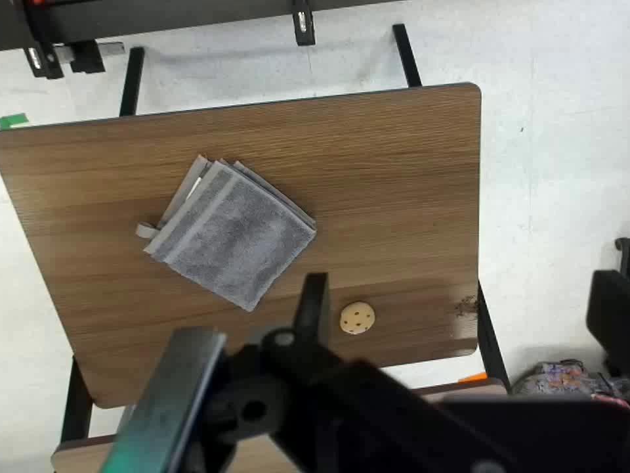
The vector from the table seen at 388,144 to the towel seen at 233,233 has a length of 10 inches.
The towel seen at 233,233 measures 7 inches across.
